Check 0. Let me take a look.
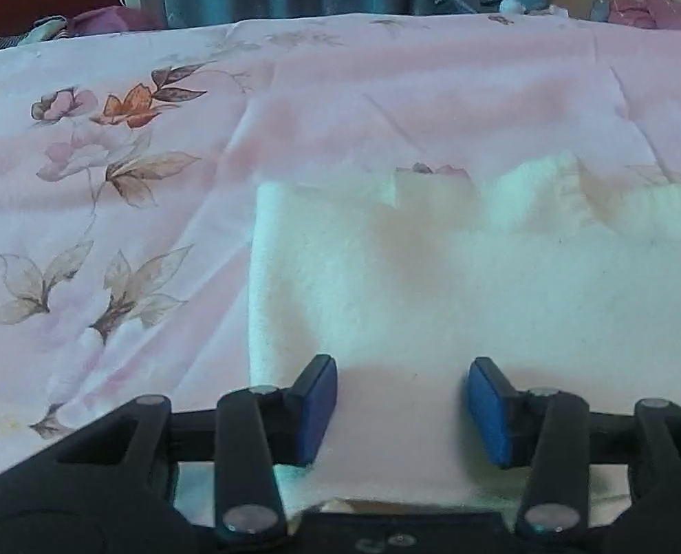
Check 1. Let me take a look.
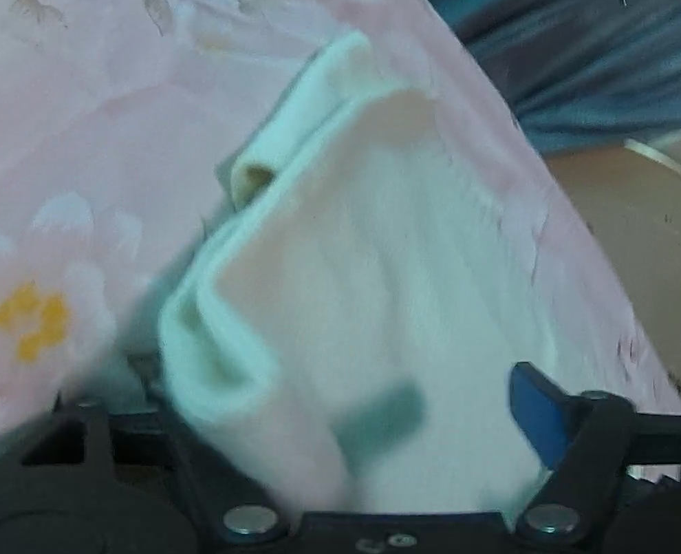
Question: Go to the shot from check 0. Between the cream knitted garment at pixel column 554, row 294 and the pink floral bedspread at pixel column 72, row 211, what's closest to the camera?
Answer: The cream knitted garment is nearer.

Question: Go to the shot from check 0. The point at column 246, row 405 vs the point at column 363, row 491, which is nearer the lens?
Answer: That's the point at column 246, row 405.

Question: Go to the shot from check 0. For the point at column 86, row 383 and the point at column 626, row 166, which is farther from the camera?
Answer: That's the point at column 626, row 166.

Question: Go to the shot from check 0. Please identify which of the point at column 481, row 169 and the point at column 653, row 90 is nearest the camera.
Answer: The point at column 481, row 169 is nearer the lens.

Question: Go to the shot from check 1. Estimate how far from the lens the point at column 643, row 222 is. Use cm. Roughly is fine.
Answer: The depth is 160 cm.

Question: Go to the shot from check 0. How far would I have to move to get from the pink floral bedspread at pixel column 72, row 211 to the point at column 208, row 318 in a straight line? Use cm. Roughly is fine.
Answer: Straight line: 11 cm.

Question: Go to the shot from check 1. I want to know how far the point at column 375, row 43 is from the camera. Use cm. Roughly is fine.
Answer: 30 cm, roughly.

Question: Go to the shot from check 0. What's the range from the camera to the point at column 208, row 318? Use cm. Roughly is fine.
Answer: It's roughly 19 cm from the lens.

